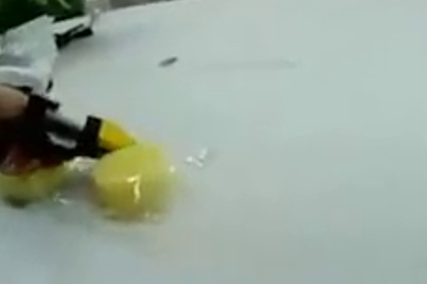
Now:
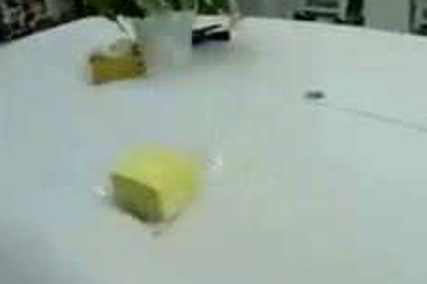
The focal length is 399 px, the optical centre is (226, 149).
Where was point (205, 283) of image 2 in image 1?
[79, 240]
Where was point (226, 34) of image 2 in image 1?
[89, 30]
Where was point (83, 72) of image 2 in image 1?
out of view
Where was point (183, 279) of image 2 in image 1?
[60, 243]
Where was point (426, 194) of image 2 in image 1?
[275, 117]
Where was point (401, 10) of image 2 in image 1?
out of view
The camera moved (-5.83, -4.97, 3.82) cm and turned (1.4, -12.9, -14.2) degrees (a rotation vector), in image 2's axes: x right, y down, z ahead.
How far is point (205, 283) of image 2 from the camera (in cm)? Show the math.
In image 1: (79, 240)
Lens distortion: too large to triangulate
Depth by eye ≈ 33.9 cm
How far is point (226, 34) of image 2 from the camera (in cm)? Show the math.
In image 1: (89, 30)
Lens distortion: too large to triangulate
Depth by eye ≈ 110.6 cm
